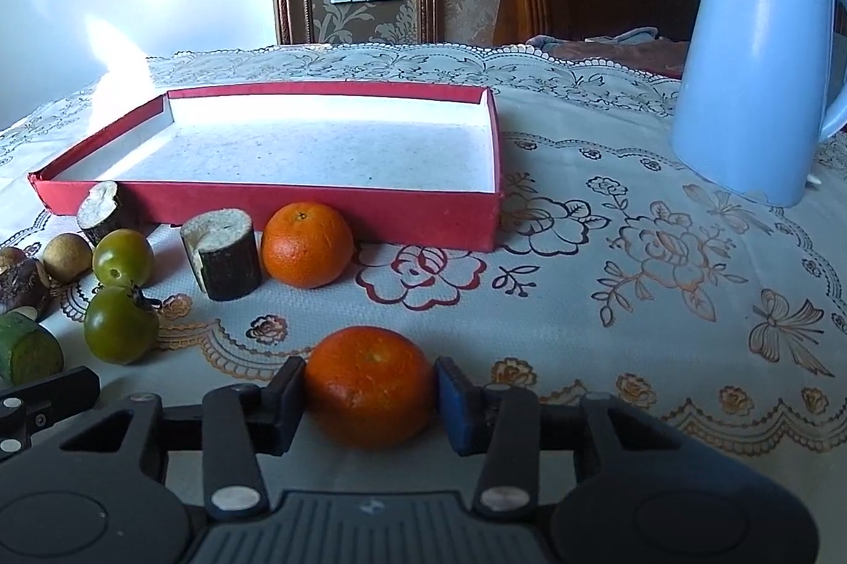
- Sweeping your eyes across this photo in one direction, from which side, left or right, should you start so that the kettle is seen before the orange at x=369, y=381?
= right
- If you swept your eyes down from the top edge of the picture, which of the orange at x=369, y=381 or the kettle would you come to first?
= the kettle
- Would it be wrong to deny that the small green round fruit at x=122, y=256 is to the left of the kettle, from the camera's perspective?
= yes
- In 'the orange at x=369, y=381 is ___ the camera than the small green round fruit at x=122, y=256', which phrase, farther from or closer to, would make the sentence right?
= closer to
- If a vertical line swept across the image from right to left, which would it hit last: the small green round fruit at x=122, y=256 or the orange at x=369, y=381?
= the small green round fruit
- Which would a lidar pulse from the camera bounce back from sooner: the orange at x=369, y=381 or the small green round fruit at x=122, y=256?
= the orange
